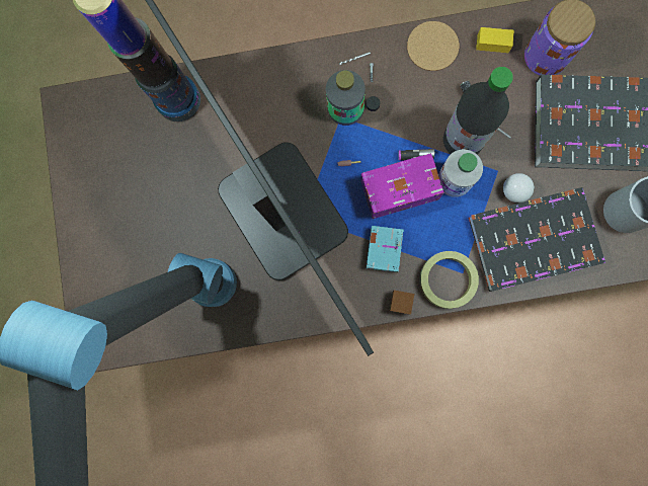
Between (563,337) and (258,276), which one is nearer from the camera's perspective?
(258,276)

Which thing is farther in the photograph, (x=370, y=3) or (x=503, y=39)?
(x=370, y=3)

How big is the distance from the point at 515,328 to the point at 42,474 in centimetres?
137.1

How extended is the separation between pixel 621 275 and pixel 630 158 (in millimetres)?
208

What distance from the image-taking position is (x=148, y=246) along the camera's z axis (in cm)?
116.3

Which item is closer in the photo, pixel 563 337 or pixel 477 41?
pixel 477 41

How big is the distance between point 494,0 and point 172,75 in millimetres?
1181

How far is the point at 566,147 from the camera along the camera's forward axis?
111.4cm

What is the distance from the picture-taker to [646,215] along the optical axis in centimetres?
112.3

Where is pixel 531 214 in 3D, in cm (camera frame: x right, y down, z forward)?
(36.7, -5.1, 110.9)

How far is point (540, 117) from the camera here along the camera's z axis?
113.2 centimetres

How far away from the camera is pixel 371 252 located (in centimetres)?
111.5

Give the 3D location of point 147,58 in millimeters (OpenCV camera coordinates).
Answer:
(-268, -280, 949)

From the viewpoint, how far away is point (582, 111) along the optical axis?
44.09 inches

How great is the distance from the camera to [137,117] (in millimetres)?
1194

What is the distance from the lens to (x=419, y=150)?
1144mm

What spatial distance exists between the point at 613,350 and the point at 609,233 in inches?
28.22
